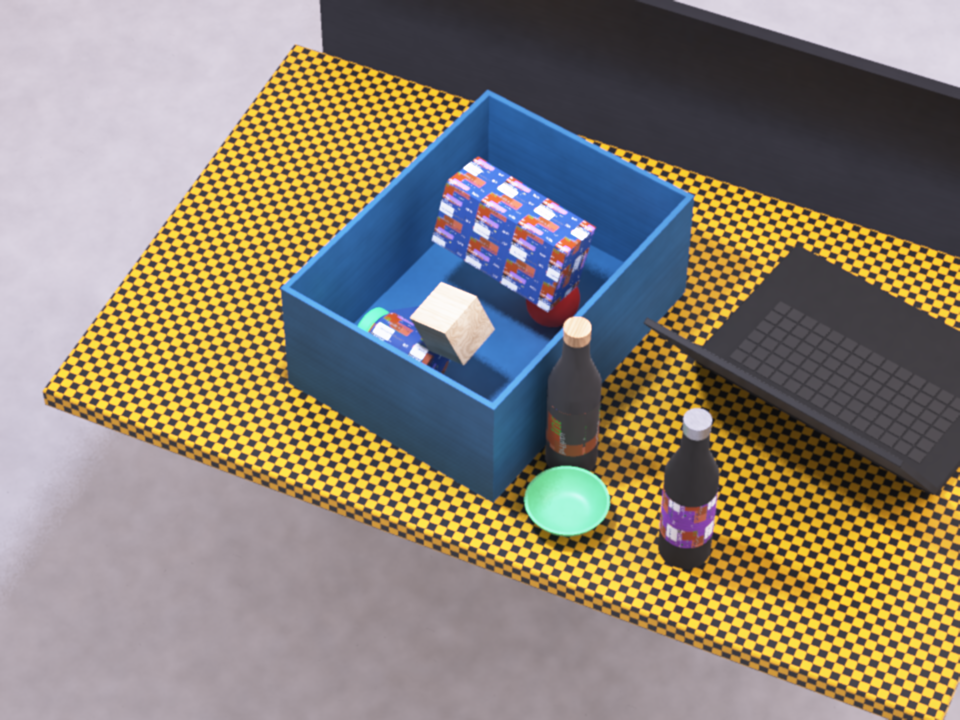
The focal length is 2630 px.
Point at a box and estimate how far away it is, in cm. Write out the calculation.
Pixel: (513, 233)
Endpoints: (444, 193), (580, 275)
Apparent size = sqrt((580 - 444)^2 + (275 - 193)^2) = 159 px
Real size ≈ 18.6 cm
Distance from the camera = focal length * real size / apparent size = 2630 * 18.6 / 159 = 307.7 cm
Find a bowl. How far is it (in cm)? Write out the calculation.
Pixel: (567, 501)
Endpoints: (525, 501), (609, 501)
Apparent size = 609 - 525 = 84 px
Real size ≈ 9.5 cm
Distance from the camera = focal length * real size / apparent size = 2630 * 9.5 / 84 = 297.4 cm
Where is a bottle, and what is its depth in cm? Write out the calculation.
Pixel: (689, 496)
Endpoints: (663, 485), (717, 491)
Apparent size = sqrt((717 - 663)^2 + (491 - 485)^2) = 54 px
Real size ≈ 5.9 cm
Distance from the camera = focal length * real size / apparent size = 2630 * 5.9 / 54 = 287.4 cm
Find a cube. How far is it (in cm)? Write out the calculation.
Pixel: (452, 323)
Endpoints: (425, 300), (479, 346)
Apparent size = sqrt((479 - 425)^2 + (346 - 300)^2) = 71 px
Real size ≈ 8.2 cm
Distance from the camera = focal length * real size / apparent size = 2630 * 8.2 / 71 = 303.7 cm
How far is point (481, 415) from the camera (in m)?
2.899
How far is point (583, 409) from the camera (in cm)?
293.6
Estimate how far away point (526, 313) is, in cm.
318.7
